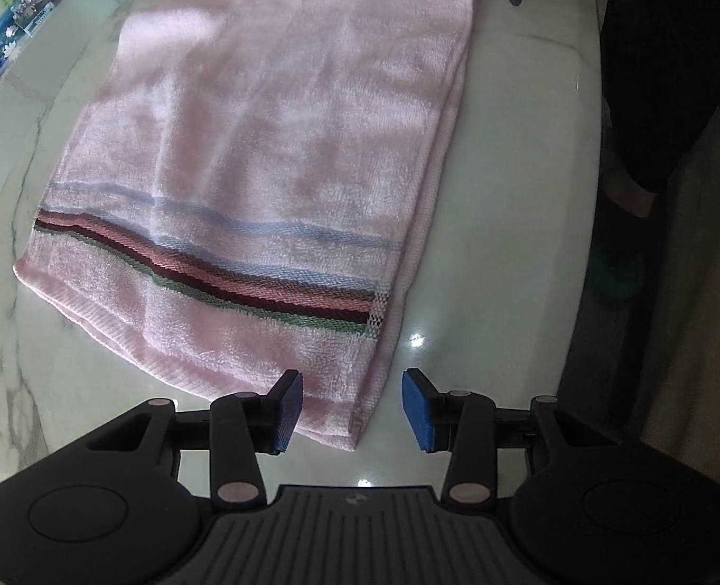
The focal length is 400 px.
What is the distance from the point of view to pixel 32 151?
0.317m

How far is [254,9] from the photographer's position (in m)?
0.264

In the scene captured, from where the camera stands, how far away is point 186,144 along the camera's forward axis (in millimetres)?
227

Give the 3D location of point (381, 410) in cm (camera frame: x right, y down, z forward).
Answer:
(1.0, 5.4, 17.4)

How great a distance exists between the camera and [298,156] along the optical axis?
210 mm

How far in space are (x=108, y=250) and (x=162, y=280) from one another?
0.073 m

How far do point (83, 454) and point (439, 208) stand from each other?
7.00 inches

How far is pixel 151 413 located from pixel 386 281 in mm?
126

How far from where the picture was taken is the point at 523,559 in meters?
0.045

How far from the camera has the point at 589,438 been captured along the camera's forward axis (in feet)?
0.256

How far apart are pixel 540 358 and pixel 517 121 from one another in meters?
0.127

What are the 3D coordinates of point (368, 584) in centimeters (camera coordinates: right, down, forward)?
(0.1, 3.9, 4.2)

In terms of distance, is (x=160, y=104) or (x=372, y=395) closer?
(x=372, y=395)

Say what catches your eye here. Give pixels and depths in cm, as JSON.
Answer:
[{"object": "marble table", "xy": [505, 196], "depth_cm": 18.5}, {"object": "pink towel", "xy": [262, 143], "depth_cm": 21.7}]

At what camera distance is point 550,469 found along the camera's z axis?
0.063 meters

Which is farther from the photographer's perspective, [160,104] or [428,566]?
[160,104]

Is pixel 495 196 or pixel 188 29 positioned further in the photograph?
pixel 188 29

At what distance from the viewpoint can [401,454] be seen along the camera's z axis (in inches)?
6.60
